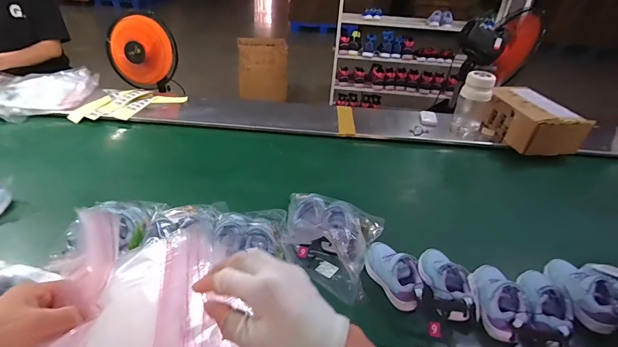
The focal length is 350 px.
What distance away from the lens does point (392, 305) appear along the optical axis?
0.677 meters

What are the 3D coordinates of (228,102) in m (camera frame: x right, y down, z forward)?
(-0.321, -0.283, 1.362)

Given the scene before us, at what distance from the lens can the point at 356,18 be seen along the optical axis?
87.85 inches

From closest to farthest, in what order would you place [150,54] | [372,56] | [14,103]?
[14,103], [150,54], [372,56]

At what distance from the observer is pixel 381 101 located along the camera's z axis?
2.581 m

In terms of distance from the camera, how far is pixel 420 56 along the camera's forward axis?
7.635 ft

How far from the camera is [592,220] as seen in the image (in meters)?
1.314

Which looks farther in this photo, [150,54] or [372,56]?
[372,56]

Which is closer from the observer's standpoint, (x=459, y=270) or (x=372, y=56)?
(x=459, y=270)

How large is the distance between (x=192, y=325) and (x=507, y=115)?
119.7 cm

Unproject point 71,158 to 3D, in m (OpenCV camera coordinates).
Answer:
(-0.741, -0.047, 1.045)

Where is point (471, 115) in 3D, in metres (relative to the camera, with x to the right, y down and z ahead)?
(0.583, -0.210, 1.268)

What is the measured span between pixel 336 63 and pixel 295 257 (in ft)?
6.573

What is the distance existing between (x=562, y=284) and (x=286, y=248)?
527mm

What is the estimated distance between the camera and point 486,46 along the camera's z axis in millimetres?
1646

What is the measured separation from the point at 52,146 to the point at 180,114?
1.381 ft

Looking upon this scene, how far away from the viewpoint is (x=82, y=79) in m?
1.297

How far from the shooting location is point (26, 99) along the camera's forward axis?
1.174 metres

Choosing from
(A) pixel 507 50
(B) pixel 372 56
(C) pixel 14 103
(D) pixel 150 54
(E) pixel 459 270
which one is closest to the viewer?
(E) pixel 459 270

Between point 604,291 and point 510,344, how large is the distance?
0.231m

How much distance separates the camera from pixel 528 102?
4.103 feet

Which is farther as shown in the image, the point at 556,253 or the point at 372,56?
the point at 372,56

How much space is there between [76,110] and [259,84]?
5.444 feet
